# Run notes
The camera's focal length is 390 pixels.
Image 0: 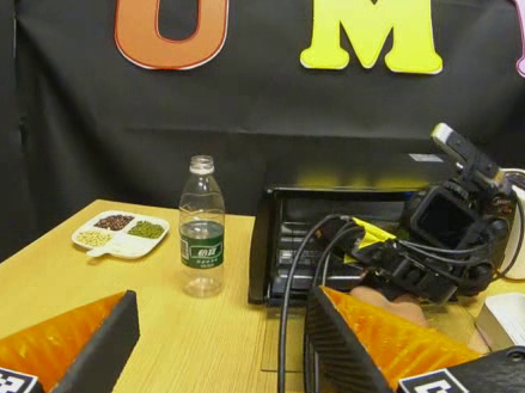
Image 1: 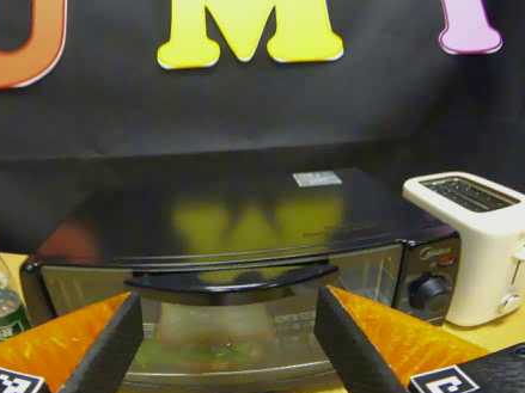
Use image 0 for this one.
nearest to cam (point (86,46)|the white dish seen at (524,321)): The white dish seen at (524,321)
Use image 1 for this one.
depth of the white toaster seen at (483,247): 12.7 inches
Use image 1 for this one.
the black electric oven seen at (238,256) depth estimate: 9.5 inches
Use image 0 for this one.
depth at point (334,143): 32.5 inches
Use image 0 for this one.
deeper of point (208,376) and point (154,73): Point (154,73)
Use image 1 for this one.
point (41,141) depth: 23.1 inches
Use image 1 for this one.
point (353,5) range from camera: 23.8 inches
